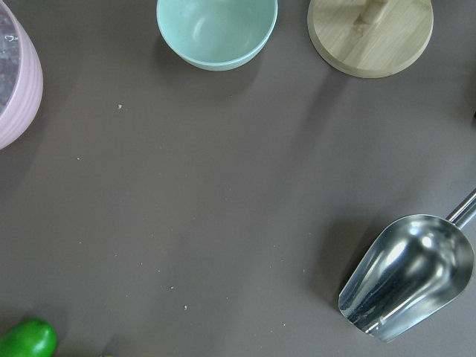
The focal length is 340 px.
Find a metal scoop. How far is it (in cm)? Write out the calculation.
Location: (417, 265)
Edges: (390, 224), (444, 305)
Span in the image = √((444 − 390)² + (305 − 224)²) = 97 px
Actual span ≈ 9.8 cm
Depth = focal length × actual span ÷ span in the image = 340 × 9.8 ÷ 97 = 34.4 cm
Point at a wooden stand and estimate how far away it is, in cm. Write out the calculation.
Location: (370, 39)
Edges: (311, 39), (429, 39)
Span in the image = 429 − 311 = 118 px
Actual span ≈ 14.0 cm
Depth = focal length × actual span ÷ span in the image = 340 × 14.0 ÷ 118 = 40.3 cm
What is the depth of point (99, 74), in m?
0.436
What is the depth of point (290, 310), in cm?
38.7
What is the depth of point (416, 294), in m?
0.359
